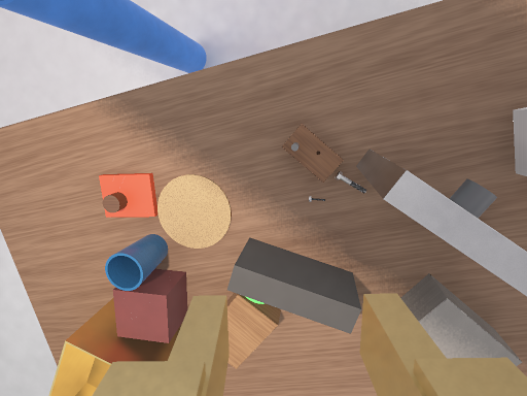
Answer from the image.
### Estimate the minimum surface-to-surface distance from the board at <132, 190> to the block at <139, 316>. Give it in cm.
7.7

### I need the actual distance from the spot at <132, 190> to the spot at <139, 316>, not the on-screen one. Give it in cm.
15.9

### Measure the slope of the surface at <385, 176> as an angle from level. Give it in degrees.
90

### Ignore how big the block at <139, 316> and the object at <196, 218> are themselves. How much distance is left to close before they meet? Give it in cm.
3.9

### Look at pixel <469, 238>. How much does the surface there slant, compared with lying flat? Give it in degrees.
0

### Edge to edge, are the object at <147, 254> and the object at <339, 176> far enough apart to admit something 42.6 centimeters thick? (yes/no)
no

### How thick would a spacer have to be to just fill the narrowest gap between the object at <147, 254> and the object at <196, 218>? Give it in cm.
1.2

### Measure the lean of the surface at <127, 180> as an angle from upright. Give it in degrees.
88

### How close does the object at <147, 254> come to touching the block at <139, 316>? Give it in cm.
0.9

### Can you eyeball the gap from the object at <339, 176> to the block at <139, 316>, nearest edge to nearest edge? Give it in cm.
23.8

